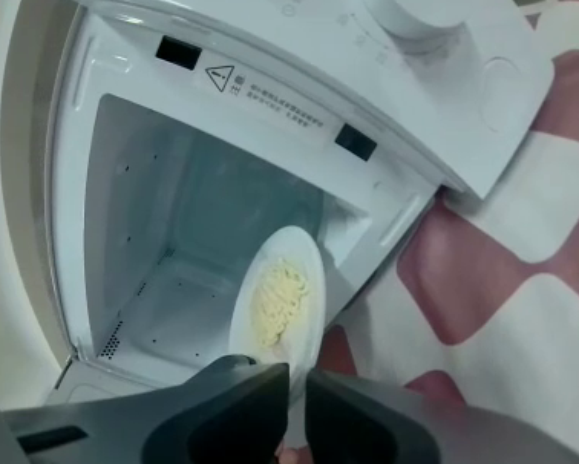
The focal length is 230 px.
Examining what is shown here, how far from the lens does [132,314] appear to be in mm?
281

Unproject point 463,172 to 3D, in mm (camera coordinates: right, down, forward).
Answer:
(79, -29, 91)

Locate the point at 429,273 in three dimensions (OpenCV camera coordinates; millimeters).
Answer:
(87, 25, 130)

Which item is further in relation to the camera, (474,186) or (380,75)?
(474,186)

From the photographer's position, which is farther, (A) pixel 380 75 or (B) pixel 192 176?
(B) pixel 192 176

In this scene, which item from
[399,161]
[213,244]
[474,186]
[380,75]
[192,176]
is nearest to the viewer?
[380,75]

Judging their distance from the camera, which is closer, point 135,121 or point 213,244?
point 135,121

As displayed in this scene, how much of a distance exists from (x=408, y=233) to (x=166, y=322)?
333 millimetres

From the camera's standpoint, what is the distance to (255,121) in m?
0.11

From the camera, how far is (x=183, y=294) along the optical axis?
372mm

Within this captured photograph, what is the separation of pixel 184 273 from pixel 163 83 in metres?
0.37

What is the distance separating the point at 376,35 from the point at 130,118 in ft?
0.52

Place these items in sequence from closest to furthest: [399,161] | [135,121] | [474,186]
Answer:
[474,186]
[399,161]
[135,121]

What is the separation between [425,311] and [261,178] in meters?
0.29

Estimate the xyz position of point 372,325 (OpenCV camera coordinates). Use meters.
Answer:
(0.060, 0.067, 0.155)

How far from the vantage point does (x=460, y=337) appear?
0.10 m

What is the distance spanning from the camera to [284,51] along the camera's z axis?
0.225 feet

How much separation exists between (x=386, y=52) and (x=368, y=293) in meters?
0.16

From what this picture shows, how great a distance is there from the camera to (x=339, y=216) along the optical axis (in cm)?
17.0

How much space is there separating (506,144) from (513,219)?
3.9cm

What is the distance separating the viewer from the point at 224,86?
0.318ft

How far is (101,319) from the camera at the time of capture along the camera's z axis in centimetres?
21.0

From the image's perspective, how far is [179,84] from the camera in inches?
3.77
